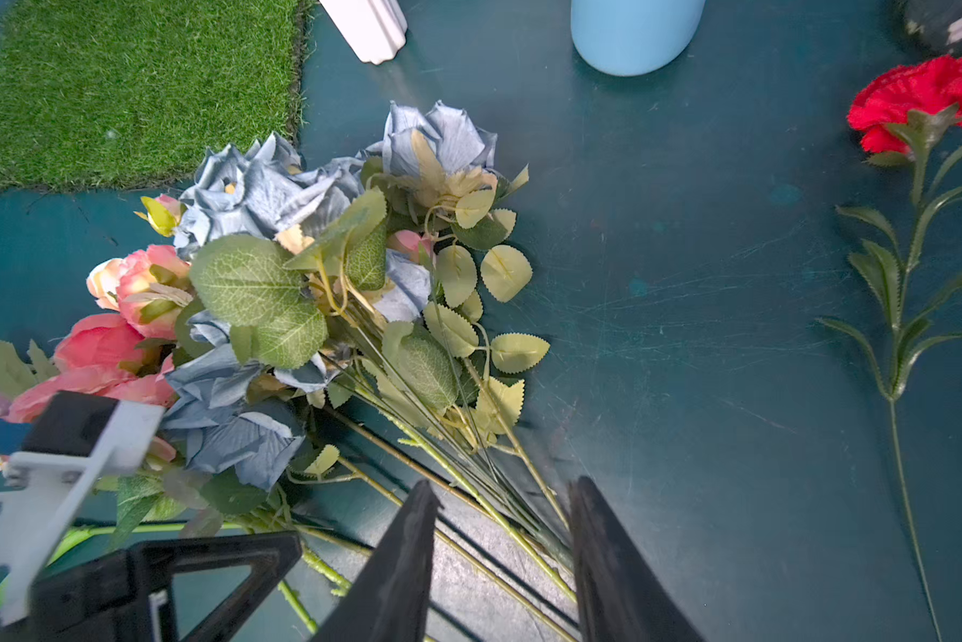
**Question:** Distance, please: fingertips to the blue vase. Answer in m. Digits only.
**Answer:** 0.296

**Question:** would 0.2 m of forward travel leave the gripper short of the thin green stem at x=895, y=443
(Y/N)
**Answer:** N.

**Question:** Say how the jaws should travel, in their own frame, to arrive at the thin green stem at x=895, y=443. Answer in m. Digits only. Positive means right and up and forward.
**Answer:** 0.240, -0.081, 0.098

